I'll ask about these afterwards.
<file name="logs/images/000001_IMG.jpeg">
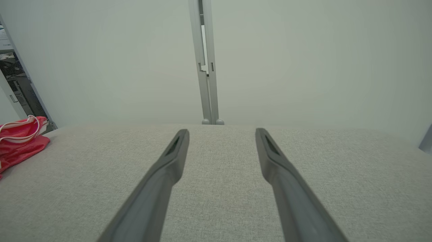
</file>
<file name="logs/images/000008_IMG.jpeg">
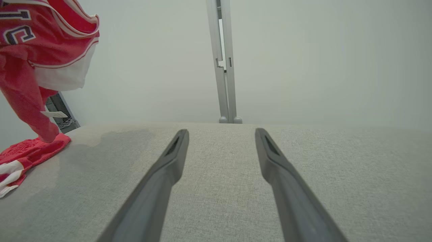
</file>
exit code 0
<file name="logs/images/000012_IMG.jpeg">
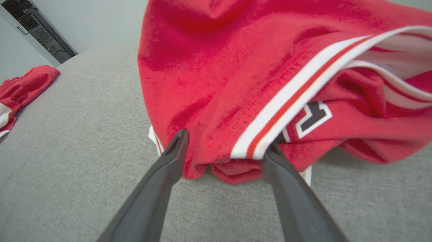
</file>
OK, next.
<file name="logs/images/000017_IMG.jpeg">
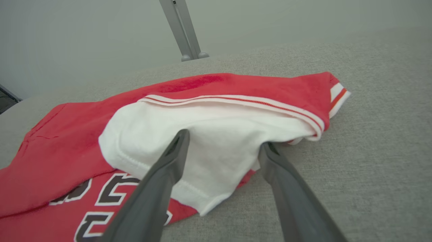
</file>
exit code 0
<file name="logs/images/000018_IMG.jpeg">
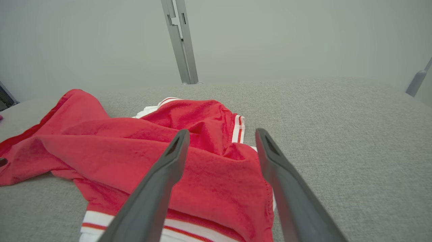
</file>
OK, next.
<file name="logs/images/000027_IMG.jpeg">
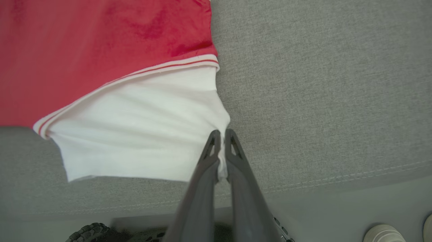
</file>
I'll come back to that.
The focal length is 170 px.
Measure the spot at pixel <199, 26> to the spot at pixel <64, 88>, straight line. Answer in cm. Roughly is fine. 16
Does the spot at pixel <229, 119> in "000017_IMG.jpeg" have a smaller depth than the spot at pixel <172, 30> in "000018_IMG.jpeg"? Yes
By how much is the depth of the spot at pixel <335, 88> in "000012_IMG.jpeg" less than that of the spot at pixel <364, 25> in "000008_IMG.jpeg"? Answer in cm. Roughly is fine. 42
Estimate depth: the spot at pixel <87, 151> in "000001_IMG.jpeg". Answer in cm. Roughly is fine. 38
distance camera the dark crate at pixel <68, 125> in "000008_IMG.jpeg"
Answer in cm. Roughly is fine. 102
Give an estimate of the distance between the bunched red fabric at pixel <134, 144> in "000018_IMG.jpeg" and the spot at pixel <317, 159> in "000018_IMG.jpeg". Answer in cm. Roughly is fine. 20
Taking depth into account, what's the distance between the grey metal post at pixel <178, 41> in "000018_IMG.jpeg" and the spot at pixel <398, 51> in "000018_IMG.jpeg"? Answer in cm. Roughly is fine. 84
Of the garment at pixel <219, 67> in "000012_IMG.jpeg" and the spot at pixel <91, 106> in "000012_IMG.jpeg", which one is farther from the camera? spot at pixel <91, 106> in "000012_IMG.jpeg"
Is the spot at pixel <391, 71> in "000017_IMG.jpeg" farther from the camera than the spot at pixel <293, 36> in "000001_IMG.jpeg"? No
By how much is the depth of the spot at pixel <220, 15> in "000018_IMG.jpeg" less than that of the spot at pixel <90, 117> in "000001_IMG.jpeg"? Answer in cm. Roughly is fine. 36
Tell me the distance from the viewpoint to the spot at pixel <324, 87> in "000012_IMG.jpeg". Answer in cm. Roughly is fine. 8
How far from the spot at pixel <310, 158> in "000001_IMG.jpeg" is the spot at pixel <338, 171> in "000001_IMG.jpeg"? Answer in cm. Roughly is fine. 5
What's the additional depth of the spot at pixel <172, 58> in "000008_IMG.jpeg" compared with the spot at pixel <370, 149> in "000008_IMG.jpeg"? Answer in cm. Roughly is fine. 42
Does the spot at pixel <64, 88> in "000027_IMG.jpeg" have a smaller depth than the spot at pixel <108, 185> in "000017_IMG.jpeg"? No
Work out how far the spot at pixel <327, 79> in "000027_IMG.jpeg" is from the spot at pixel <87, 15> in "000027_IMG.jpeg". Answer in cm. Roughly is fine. 26
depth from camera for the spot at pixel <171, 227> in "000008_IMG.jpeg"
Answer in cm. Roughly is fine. 21
